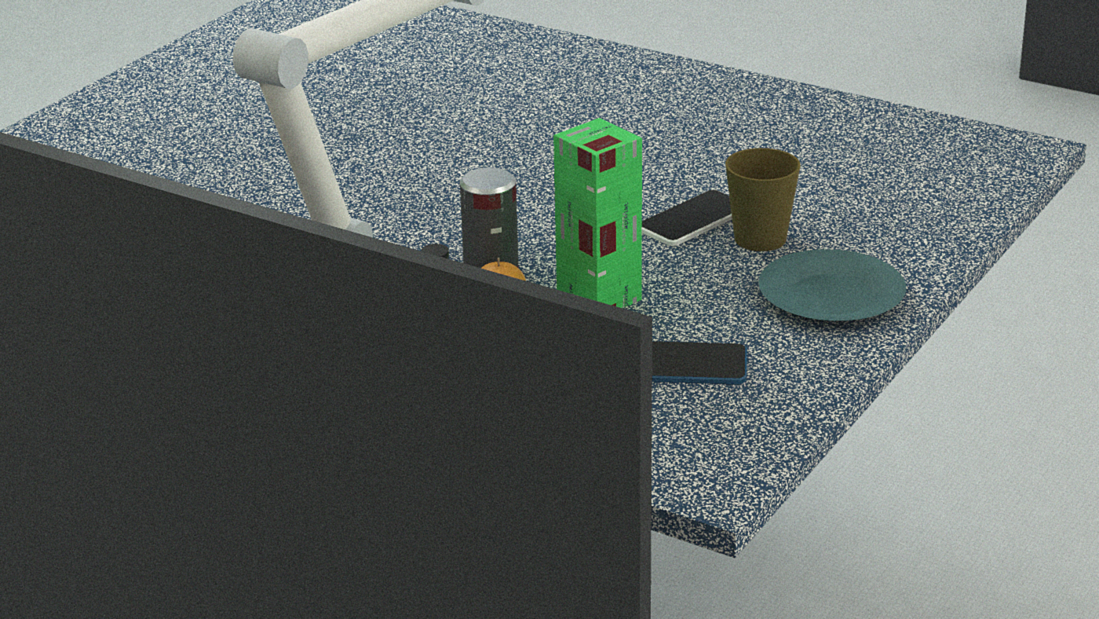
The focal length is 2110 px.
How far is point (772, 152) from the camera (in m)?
2.567
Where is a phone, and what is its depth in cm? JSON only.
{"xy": [699, 363], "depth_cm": 231.7}
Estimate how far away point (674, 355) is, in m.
2.333
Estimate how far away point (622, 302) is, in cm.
243.7
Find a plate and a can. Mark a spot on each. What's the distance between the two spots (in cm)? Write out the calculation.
Plate: pixel (832, 284), depth: about 247.3 cm
Can: pixel (489, 217), depth: about 245.6 cm
Offset in the image plane: about 40.9 cm
Depth offset = 247.3 - 245.6 = 1.7 cm
Straight-line distance = sqrt(offset in the image plane^2 + depth offset^2) = sqrt(40.9^2 + 1.7^2) = 40.9 cm
